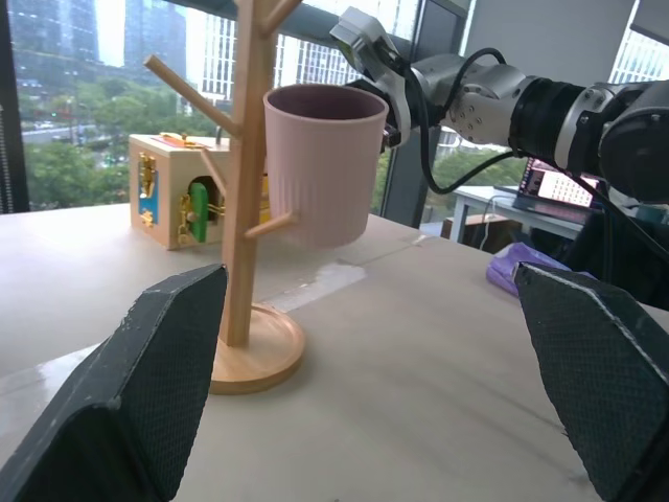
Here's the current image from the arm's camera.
(1) I want to know how far the spot at (548, 98) is from the spot at (619, 398). Report lengths in cm. Format: JSON
Solution: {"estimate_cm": 32.6}
(2) Please report the distance between the lens and the spot at (605, 433). Report lengths in cm. Format: JSON
Solution: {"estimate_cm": 6.6}
(3) closer one? the spot at (619, 398) / the spot at (171, 191)
Format: JSON
Solution: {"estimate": "spot at (619, 398)"}
(4) More than 20 cm between the camera and the spot at (548, 98)? Format: JSON
Solution: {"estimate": true}
(5) Looking at this photo, is the spot at (284, 16) farther from the camera than the spot at (289, 392)? Format: JSON
Solution: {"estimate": false}
(6) distance camera the spot at (431, 450)
Report lengths in cm. Format: JSON
Solution: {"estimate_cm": 28.3}
(7) Kindly provide the distance between the spot at (289, 392) and the spot at (605, 433). Report lengths in cm. Format: JSON
Solution: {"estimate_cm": 27.4}
